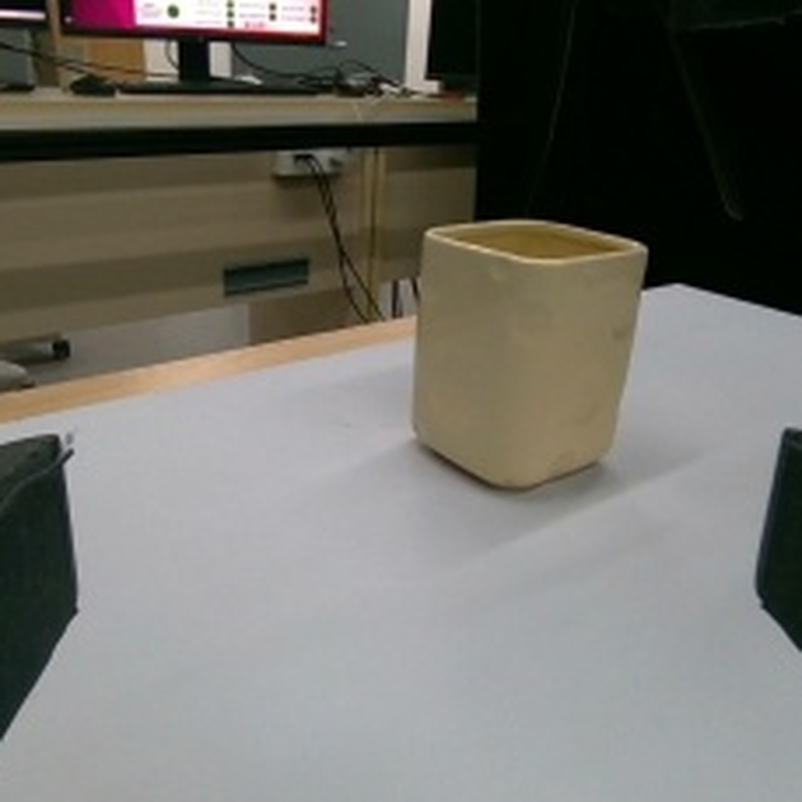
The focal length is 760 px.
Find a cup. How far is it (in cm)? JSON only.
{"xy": [530, 306], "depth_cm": 31.6}
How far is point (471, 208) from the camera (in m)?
1.82
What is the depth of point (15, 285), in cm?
138.9
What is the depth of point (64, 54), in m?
1.75
